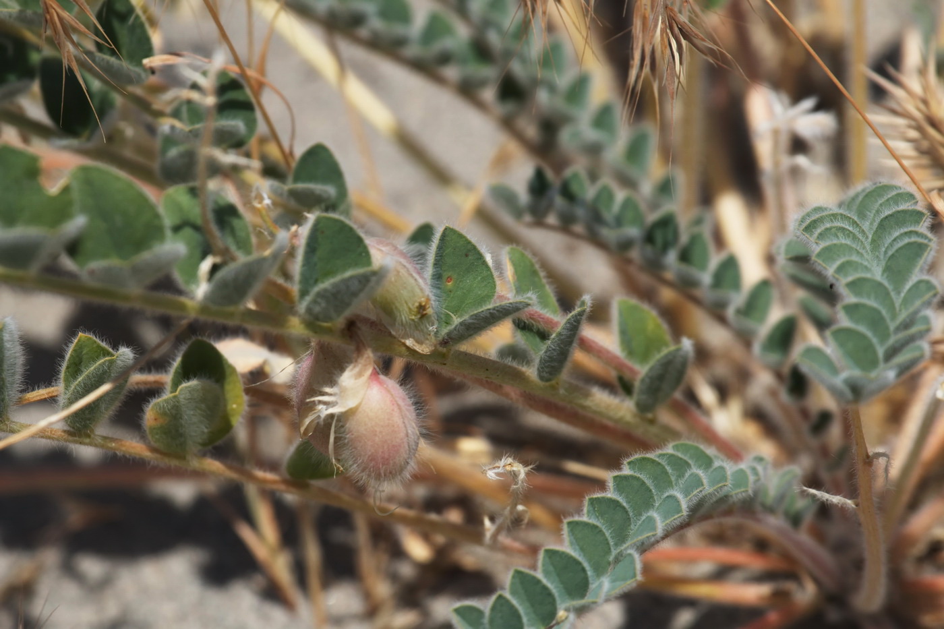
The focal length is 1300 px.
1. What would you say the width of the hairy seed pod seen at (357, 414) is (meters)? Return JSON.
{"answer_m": 0.010}
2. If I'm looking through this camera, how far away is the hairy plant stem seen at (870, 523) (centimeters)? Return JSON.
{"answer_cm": 14.9}
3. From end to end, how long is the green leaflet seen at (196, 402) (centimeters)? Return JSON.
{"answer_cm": 1.2}
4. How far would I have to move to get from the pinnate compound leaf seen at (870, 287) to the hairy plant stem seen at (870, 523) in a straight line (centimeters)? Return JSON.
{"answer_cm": 2.9}
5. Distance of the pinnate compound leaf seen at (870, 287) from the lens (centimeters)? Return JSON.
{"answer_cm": 13.9}
